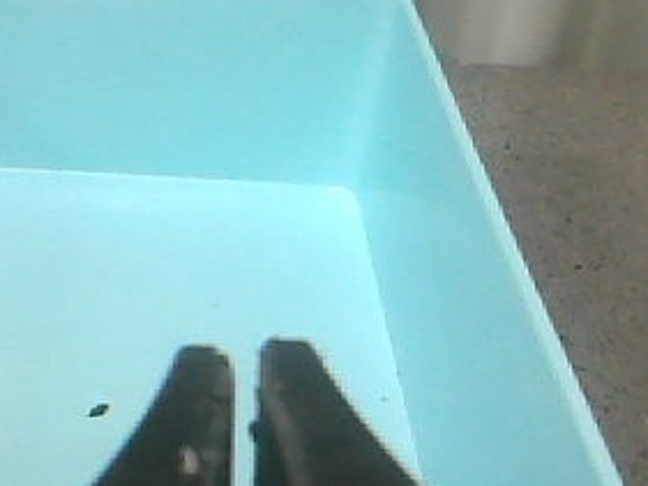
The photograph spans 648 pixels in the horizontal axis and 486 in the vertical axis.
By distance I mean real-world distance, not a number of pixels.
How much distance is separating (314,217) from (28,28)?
5.90 inches

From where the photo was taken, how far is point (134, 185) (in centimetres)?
50.9

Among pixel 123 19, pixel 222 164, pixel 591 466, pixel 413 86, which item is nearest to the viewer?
pixel 591 466

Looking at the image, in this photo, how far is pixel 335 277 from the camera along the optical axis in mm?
474

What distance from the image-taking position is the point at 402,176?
17.55 inches

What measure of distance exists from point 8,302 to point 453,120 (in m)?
0.183

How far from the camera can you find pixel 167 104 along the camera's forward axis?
0.498 m

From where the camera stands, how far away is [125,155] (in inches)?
20.07

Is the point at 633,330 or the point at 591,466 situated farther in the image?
the point at 633,330

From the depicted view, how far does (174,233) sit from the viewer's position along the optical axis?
1.587 ft

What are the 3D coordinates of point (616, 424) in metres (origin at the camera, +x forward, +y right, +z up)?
(0.430, 0.106, -0.065)

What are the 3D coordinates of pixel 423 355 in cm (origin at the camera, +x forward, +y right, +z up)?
(39.8, 3.4, -3.8)

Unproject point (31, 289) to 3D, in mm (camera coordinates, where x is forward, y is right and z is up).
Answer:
(441, -115, -18)

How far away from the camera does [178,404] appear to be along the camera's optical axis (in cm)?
9.6

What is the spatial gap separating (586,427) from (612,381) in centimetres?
19.0

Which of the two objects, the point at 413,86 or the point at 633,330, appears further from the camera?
the point at 633,330

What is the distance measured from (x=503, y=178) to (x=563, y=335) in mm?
121

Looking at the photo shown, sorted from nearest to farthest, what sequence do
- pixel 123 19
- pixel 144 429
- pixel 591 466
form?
pixel 144 429
pixel 591 466
pixel 123 19

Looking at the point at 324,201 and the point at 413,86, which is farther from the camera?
the point at 324,201

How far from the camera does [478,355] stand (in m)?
0.339

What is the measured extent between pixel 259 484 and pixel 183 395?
0.033 feet

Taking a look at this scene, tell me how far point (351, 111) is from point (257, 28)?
0.059 m

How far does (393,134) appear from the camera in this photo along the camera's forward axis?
0.464m
